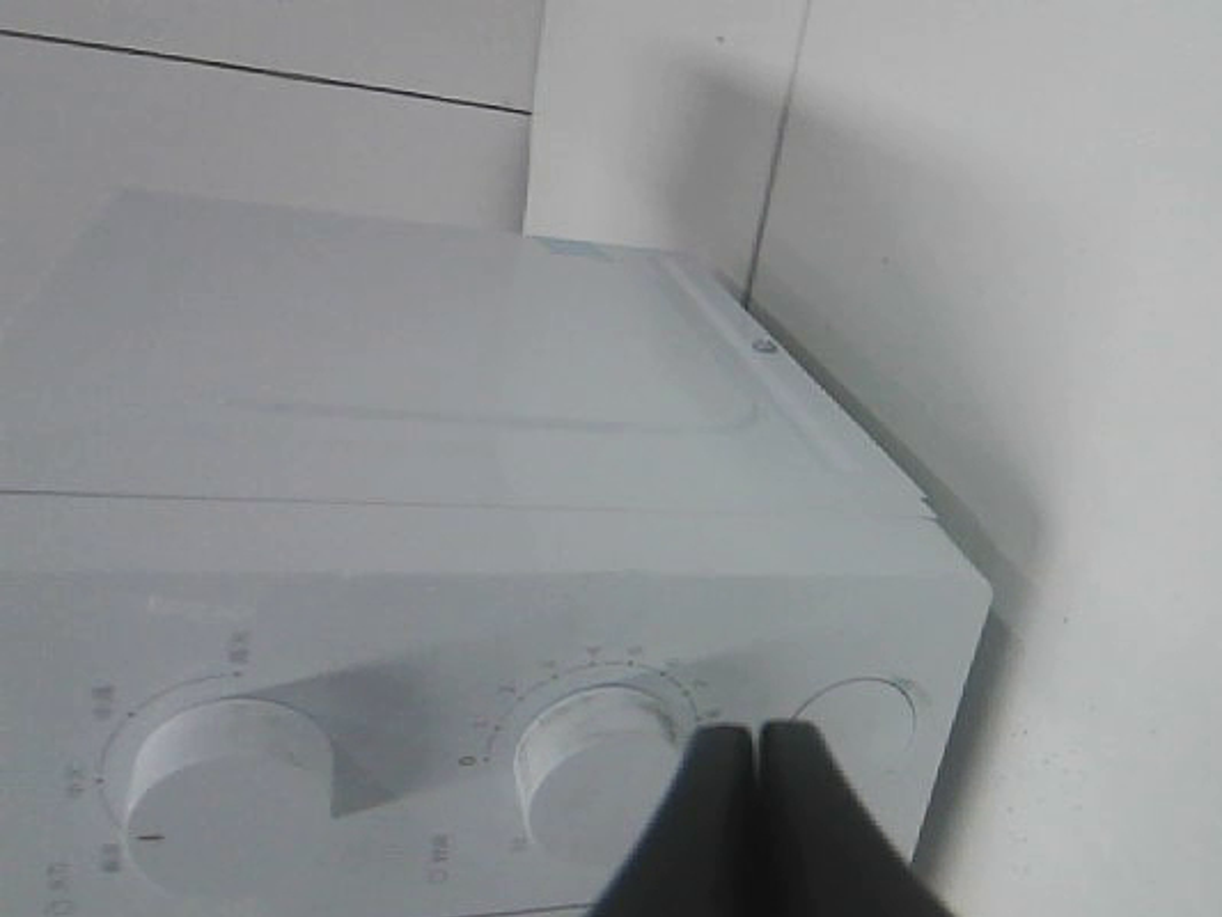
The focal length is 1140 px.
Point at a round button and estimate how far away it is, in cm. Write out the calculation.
Pixel: (225, 819)
Edge pixels: (223, 894), (232, 700)
Apparent size = sqrt((232 - 223)^2 + (894 - 700)^2) = 194 px
True size: about 3.8 cm
Depth = focal length * true size / apparent size = 1140 * 3.8 / 194 = 22.3 cm
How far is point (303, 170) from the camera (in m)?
0.858
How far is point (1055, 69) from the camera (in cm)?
29.5
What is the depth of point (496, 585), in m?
0.232
